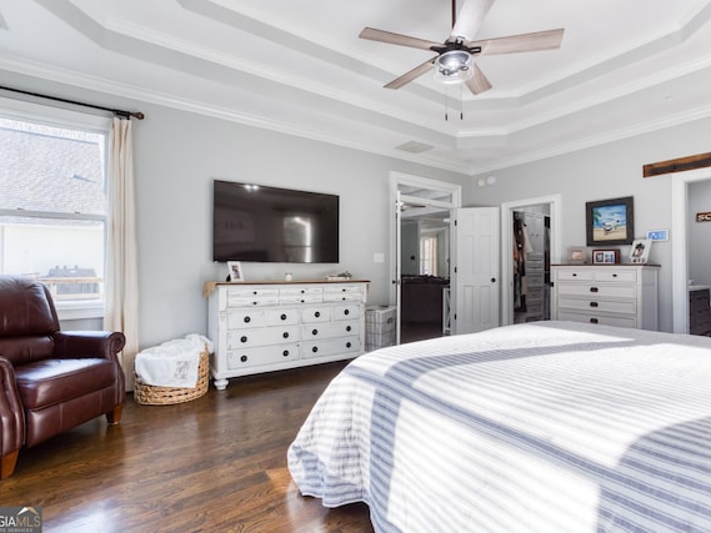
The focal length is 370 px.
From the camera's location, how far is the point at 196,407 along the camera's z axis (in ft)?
9.52

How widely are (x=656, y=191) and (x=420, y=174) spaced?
268 cm

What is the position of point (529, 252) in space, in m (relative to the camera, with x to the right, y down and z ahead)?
(3.07, -0.24, 6.49)

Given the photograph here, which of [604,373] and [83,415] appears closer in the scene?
[604,373]

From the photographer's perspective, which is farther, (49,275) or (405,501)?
(49,275)

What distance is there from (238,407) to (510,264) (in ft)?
13.3

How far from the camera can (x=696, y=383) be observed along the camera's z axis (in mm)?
1117

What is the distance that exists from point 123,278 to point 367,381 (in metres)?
2.64

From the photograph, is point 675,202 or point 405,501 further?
point 675,202

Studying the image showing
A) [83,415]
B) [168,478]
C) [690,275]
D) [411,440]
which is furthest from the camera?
[690,275]

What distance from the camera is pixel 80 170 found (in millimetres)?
3193

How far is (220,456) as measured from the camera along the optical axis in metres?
2.12

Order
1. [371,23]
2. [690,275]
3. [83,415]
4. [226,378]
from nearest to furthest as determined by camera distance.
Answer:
[83,415], [371,23], [226,378], [690,275]

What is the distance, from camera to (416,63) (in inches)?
133

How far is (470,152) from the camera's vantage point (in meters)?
4.92

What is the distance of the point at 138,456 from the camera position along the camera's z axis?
2.13 meters

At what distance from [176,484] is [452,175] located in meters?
5.04

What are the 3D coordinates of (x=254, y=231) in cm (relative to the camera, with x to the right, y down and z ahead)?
(-104, -36, 384)

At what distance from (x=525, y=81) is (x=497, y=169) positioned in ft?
5.83

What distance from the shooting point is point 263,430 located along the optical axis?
247 cm

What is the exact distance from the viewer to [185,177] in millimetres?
3550

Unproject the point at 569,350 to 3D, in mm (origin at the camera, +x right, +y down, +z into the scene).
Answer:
(935, 365, 1604)

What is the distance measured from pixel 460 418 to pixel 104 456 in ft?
6.97
